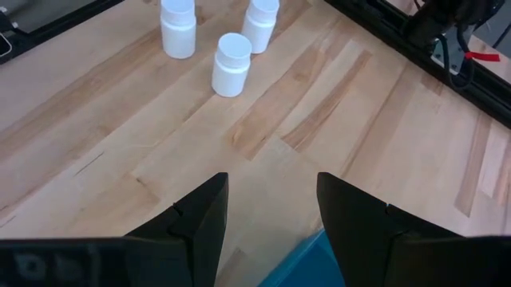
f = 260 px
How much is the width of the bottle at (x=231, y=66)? 1.5 in or so.
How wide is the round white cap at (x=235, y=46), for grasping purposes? Approximately 1.3 in.
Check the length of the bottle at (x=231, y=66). It measures roughly 3.0 in.
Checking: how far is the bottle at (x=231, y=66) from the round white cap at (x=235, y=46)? Best guess: 0.8 in.
